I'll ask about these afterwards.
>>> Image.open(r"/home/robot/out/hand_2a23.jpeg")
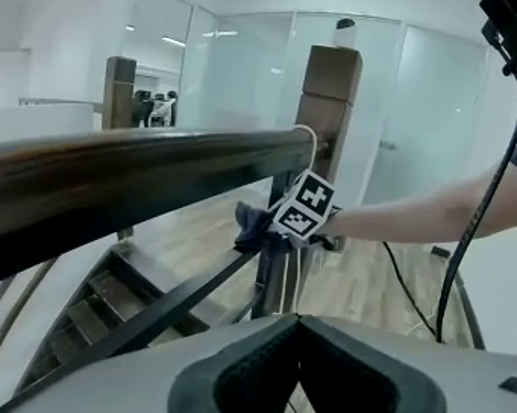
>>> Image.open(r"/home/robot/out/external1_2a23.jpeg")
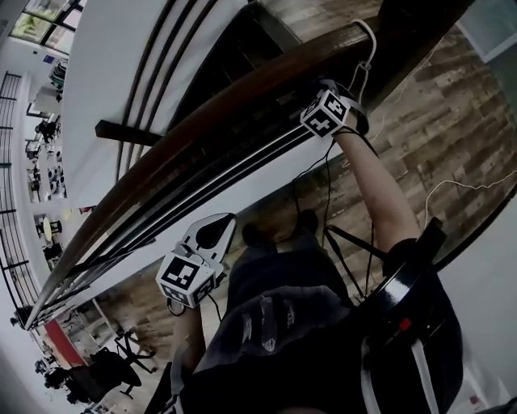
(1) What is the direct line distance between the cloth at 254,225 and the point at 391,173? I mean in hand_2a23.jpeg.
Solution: approx. 2.15 meters
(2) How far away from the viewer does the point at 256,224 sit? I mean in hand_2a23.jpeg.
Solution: approx. 0.45 meters
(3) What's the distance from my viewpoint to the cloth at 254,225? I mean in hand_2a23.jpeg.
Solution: approx. 0.45 meters
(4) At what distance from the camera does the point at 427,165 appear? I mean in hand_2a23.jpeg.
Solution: approx. 1.87 meters
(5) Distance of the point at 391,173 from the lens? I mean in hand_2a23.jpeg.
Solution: approx. 2.08 meters
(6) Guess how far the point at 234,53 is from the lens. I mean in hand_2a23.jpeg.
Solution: approx. 2.73 meters
